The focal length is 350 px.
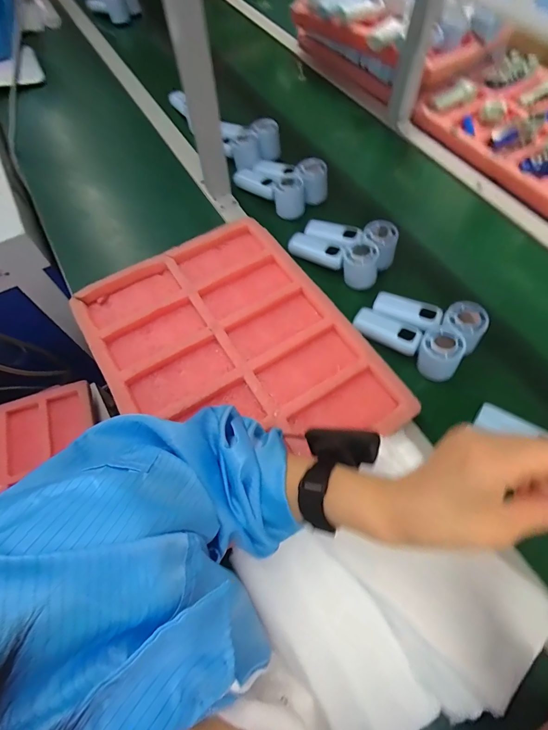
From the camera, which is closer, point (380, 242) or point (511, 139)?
point (380, 242)

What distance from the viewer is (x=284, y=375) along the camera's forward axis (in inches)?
19.33

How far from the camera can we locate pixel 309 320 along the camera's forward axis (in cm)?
51.9

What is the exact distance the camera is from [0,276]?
0.637 metres

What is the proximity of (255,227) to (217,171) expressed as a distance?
123 mm

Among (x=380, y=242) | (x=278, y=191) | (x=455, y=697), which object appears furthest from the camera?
(x=278, y=191)

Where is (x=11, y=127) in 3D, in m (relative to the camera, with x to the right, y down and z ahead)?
(-0.503, -0.456, 0.669)

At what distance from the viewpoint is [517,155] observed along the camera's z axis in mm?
649

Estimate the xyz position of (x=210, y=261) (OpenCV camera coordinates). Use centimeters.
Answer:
(-10.4, -16.9, 57.2)

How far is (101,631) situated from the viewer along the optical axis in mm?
166

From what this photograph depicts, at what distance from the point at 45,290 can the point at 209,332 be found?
42.2cm

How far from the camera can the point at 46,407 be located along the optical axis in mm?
737

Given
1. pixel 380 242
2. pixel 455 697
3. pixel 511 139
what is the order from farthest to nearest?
1. pixel 511 139
2. pixel 380 242
3. pixel 455 697

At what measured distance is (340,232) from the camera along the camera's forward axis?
0.580m

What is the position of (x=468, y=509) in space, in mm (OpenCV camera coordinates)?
(122, 91, 219)

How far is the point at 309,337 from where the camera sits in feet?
1.674

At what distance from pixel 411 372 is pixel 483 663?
34.2 cm

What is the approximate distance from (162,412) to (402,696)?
0.402 m

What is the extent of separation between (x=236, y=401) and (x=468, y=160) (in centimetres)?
63.6

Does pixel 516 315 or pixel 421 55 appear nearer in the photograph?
pixel 516 315

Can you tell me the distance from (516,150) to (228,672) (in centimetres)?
87.7

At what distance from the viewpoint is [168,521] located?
9.35 inches
